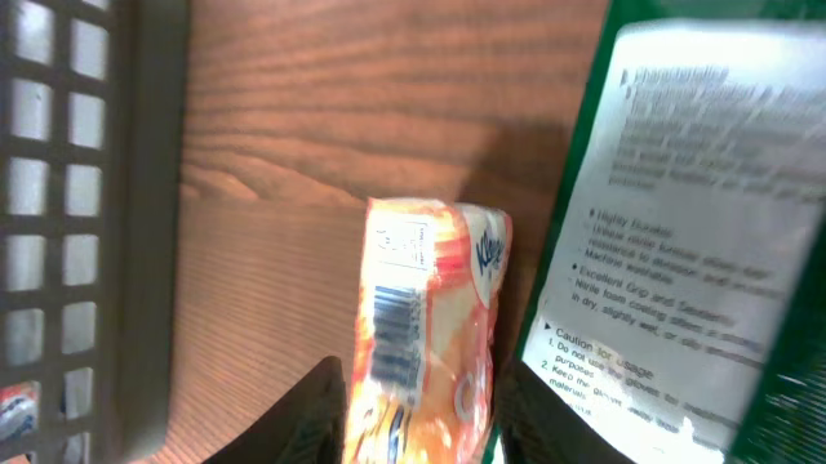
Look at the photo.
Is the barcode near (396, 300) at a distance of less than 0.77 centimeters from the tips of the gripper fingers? no
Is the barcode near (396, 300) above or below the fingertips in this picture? above
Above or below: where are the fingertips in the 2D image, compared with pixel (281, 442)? above
